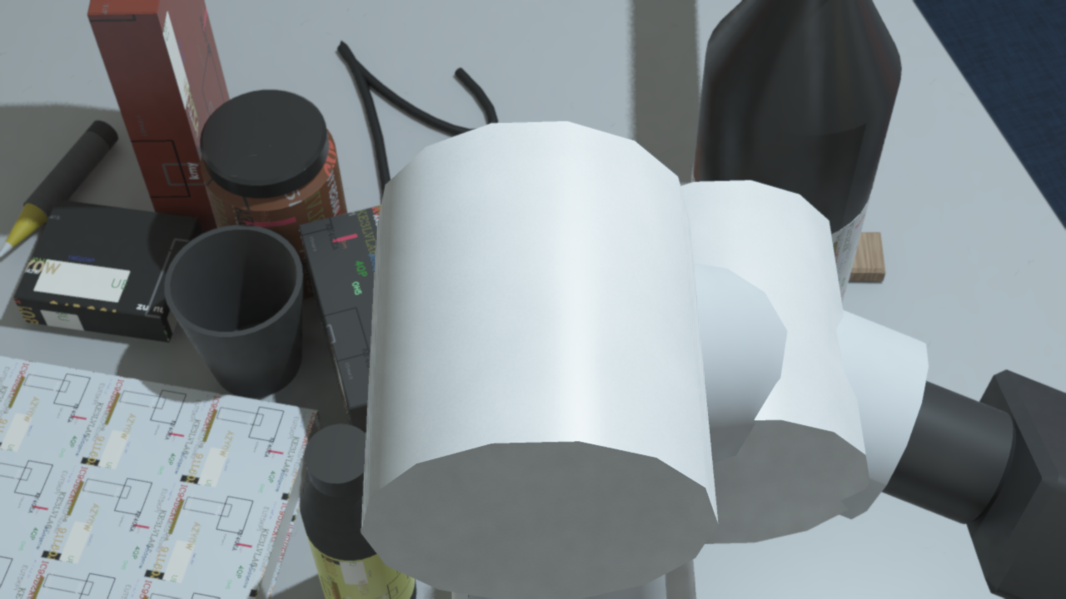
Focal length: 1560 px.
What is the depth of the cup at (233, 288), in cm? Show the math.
Actual size ≈ 9.5 cm
Endpoints: (233, 225), (233, 393)
Size in the image = 393 - 225 = 168 px
Depth = focal length × actual size / size in the image = 1560 × 9.5 / 168 = 88.2 cm
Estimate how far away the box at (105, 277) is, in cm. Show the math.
Actual size ≈ 7.7 cm
Endpoints: (98, 332), (116, 207)
Size in the image = √((116 - 98)² + (332 - 207)²) = 126 px
Depth = focal length × actual size / size in the image = 1560 × 7.7 / 126 = 95.3 cm
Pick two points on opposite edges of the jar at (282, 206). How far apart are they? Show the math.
Actual size ≈ 12.5 cm
Endpoints: (249, 91), (308, 297)
Size in the image = √((308 - 249)² + (297 - 91)²) = 214 px
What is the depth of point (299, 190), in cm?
83.8
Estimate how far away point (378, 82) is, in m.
1.00
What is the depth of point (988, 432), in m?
0.61
